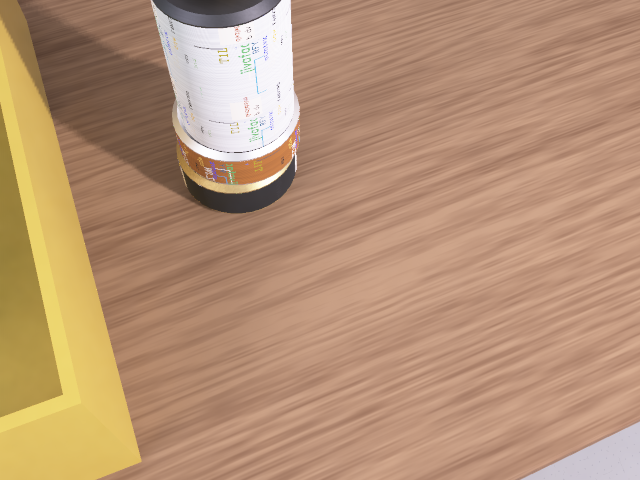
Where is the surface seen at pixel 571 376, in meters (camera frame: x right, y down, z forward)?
(0.160, 0.087, 0.427)

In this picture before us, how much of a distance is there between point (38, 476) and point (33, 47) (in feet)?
1.214

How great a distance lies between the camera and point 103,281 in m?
0.457

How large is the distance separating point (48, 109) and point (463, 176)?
0.326 m

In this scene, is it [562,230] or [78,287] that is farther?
[562,230]

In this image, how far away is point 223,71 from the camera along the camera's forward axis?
359 mm

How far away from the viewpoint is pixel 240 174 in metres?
0.440

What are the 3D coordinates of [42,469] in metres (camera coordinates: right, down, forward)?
(-0.142, 0.118, 0.344)

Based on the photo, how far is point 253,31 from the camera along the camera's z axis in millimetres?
342

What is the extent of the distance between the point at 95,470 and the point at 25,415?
0.103 metres

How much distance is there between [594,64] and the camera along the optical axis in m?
0.563

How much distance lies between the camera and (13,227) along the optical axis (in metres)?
0.474

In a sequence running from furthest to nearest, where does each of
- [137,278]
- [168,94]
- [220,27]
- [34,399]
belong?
[168,94]
[137,278]
[34,399]
[220,27]

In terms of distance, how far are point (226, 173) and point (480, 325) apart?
19.5 cm

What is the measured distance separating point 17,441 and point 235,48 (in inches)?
8.49

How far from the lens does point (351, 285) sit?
1.501ft

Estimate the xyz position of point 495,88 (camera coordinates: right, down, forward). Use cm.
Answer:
(14.4, -12.4, 54.9)

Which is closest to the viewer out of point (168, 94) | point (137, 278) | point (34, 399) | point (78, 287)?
point (78, 287)

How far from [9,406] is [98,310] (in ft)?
0.252

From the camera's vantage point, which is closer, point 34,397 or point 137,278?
point 34,397

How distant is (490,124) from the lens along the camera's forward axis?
53.0 cm

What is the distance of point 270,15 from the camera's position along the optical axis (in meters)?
0.342
